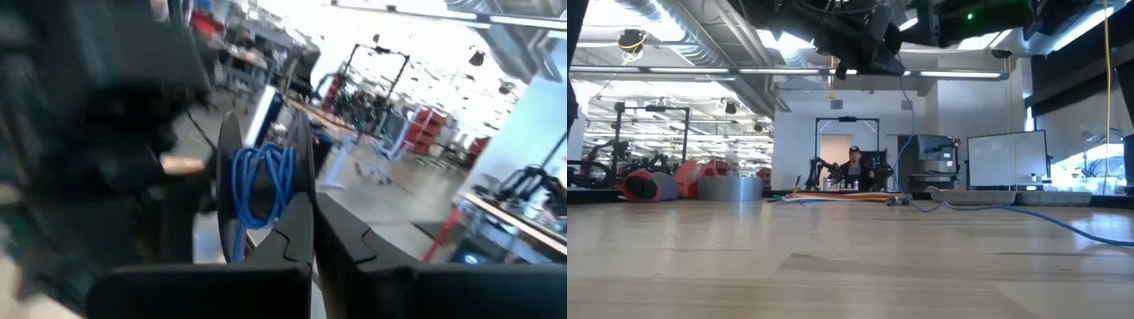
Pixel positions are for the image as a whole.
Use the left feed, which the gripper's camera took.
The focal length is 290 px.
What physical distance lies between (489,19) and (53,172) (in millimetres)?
4035

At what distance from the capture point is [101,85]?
0.330 feet

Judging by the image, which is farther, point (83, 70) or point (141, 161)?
point (141, 161)

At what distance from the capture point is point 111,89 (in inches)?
4.08

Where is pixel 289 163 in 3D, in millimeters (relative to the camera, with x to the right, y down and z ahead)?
(3, 3, 123)

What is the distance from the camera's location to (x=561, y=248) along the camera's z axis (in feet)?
6.132

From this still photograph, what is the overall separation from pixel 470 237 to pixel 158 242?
270.3 centimetres

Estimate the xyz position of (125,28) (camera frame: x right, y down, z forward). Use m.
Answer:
(-0.059, -0.049, 0.107)

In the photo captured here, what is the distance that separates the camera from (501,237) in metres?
2.395

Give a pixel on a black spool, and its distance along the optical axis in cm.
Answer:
(232, 191), 12.7 cm

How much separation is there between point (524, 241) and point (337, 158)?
1906 mm

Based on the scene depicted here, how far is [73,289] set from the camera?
120 mm

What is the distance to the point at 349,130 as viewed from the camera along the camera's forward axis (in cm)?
321.1

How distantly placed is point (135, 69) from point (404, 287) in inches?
4.33

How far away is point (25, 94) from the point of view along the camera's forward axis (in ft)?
0.400

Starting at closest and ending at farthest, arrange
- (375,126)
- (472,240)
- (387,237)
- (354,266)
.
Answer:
1. (354,266)
2. (472,240)
3. (387,237)
4. (375,126)

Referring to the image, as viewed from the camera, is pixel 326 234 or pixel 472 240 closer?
pixel 326 234

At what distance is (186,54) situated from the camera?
0.124 metres
